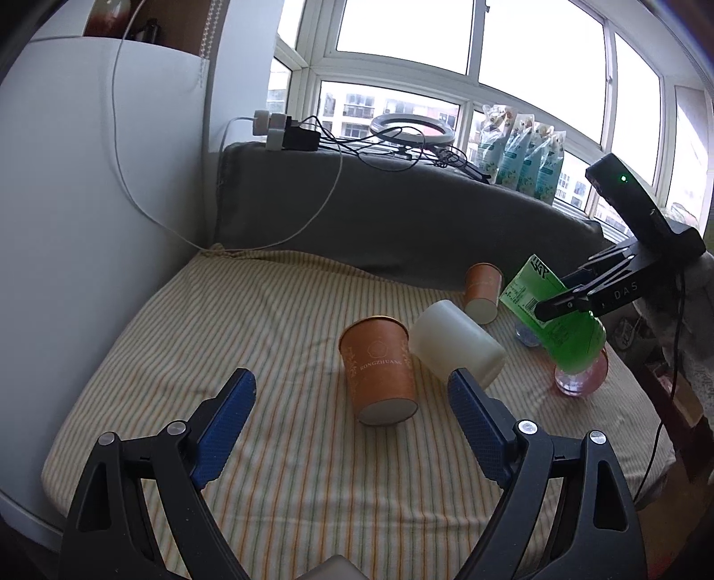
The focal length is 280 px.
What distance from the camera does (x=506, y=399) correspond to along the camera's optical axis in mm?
264

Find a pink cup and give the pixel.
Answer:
(580, 375)

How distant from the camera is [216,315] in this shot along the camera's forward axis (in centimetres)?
32.2

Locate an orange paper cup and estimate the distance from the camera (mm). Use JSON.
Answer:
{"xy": [379, 370], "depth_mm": 215}

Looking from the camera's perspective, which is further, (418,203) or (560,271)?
(560,271)

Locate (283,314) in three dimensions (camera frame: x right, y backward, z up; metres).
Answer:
(-0.088, -0.346, -0.023)

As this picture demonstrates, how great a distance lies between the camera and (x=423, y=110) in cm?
99.7

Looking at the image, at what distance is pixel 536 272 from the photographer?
23.2cm

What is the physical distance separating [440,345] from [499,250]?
320 mm

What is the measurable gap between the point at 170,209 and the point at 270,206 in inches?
7.18

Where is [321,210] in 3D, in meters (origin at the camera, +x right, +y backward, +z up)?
(-0.053, -0.452, 0.148)

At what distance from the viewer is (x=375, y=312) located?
1.259 ft

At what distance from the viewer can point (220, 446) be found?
0.242ft

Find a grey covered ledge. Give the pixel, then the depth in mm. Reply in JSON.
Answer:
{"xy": [402, 214], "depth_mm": 451}

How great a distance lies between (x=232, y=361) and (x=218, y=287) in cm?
15.5

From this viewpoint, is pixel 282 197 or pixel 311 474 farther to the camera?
pixel 282 197

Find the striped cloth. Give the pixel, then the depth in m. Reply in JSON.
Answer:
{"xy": [268, 321], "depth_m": 0.329}

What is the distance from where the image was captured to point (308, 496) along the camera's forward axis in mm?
161

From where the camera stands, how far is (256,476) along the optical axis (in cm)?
16.9

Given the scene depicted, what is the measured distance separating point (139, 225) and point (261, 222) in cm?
22.4

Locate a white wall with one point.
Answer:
(89, 201)

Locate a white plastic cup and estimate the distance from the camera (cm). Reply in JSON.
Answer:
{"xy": [458, 348], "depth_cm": 24.8}

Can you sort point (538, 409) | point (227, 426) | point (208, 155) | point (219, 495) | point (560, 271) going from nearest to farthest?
point (227, 426), point (219, 495), point (538, 409), point (208, 155), point (560, 271)
